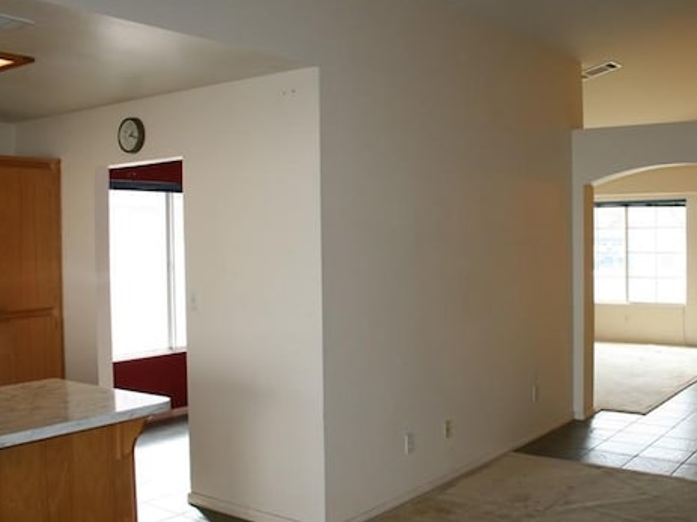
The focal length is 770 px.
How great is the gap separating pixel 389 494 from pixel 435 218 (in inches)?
63.6

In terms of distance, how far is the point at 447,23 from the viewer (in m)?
4.77

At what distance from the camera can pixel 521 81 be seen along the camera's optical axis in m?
5.66

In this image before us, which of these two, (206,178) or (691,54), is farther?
(691,54)

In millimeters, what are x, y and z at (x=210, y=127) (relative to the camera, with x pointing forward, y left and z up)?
(4308, 771, 748)

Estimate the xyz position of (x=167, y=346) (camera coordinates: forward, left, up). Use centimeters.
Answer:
(690, 160, -76)

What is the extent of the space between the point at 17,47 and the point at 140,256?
3.42m

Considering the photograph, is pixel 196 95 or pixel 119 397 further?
pixel 196 95

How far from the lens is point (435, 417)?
4665 millimetres

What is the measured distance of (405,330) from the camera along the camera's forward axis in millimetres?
4422

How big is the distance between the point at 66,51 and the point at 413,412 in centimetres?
265

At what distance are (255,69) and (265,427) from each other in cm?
186

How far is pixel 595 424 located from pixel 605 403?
77 centimetres

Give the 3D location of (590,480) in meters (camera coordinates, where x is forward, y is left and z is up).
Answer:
(4.72, -1.49, -1.35)

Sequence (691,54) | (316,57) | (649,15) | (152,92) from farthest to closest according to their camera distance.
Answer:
(691,54), (649,15), (152,92), (316,57)

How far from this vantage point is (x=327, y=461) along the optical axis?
3.90m

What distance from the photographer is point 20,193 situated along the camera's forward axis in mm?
5109

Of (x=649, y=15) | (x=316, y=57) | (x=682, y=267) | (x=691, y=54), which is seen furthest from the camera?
(x=682, y=267)

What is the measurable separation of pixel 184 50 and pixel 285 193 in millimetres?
881

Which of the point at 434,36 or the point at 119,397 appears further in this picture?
the point at 434,36

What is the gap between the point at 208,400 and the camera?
440 centimetres

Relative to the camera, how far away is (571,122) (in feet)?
21.2

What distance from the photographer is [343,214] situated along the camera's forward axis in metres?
3.97
